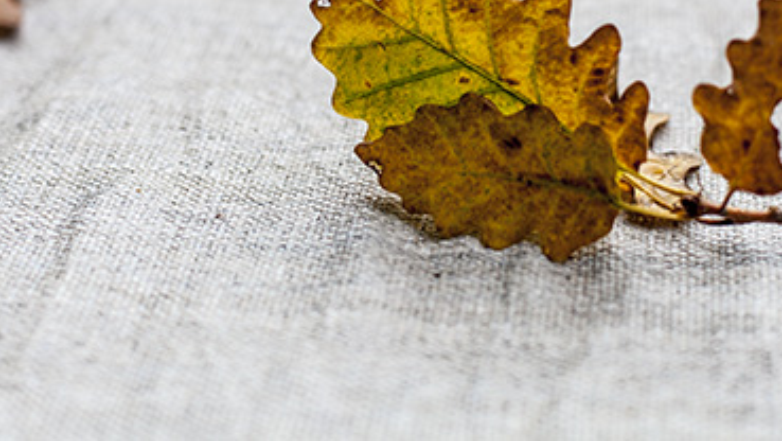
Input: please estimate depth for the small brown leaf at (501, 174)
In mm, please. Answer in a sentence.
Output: From where the picture was taken, the small brown leaf at (501, 174) is about 373 mm away.
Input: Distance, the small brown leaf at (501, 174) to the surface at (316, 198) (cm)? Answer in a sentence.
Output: The segment joining the small brown leaf at (501, 174) and the surface at (316, 198) has a length of 4.8 cm.
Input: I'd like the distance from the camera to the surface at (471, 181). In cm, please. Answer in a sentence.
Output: The camera is separated from the surface at (471, 181) by 37.5 cm.
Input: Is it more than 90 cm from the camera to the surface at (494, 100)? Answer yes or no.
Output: No.
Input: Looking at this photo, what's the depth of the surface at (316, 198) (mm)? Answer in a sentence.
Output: The surface at (316, 198) appears at a camera distance of 401 mm.
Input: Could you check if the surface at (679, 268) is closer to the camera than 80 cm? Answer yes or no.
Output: Yes.
